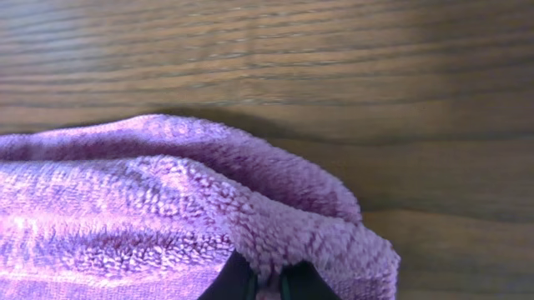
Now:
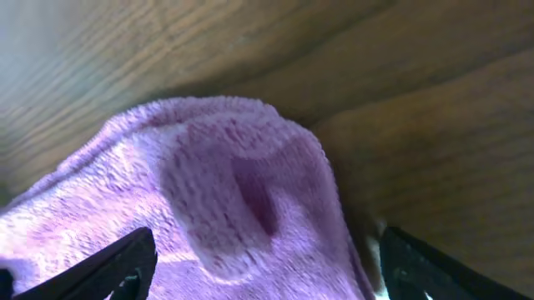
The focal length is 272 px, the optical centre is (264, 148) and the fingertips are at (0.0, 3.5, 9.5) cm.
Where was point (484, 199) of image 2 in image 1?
out of view
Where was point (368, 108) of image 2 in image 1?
[430, 217]
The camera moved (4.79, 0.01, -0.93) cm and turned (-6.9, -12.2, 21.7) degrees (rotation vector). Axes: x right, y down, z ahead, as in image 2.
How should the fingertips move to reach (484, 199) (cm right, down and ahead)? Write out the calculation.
Match in image 1: out of view, so can't triangulate
Depth ≈ 8.2 cm
Right of the camera = (x − centre x) × depth / focal length = (484 − 264) × 8.2 / 272 = 6.6 cm
Down from the camera = (y − centre y) × depth / focal length = (199 − 148) × 8.2 / 272 = 1.5 cm
Offset = (right, down, depth) − fingertips = (6.6, 1.5, 8.2) − (0.0, 3.5, 9.5) = (6.6, -2.0, -1.3) cm
Would the fingertips close on that exact spot? no
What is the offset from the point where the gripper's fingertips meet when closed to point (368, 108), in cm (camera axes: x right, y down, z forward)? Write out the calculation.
Match in image 1: (430, 217)
Lens distortion: small
Corrected for the turn = (430, 217) rotated by (6.9, 12.2, -21.7) degrees = (530, 104)
Shift in x = 530 − 368 = 162 px
Pixels from centre = 530 − 264 = 266 px
Depth = (focal length × move right − pixels from centre × move ahead) / shift = (272 × 4.79 − 266 × (-0.93)) / 162 = (1302.88 − (-247.38)) / 162 = 1550.26 / 162 = 9.6 cm
Right of the camera = (x − centre x) × depth / focal length = (368 − 264) × 9.6 / 272 = 3.7 cm
Down from the camera = (y − centre y) × depth / focal length = (108 − 148) × 9.6 / 272 = -1.4 cm
Offset = (right, down, depth) − fingertips = (3.7, -1.4, 9.6) − (0.0, 3.5, 9.5) = (3.7, -4.9, 0.1) cm
Would the fingertips close on that exact spot? no
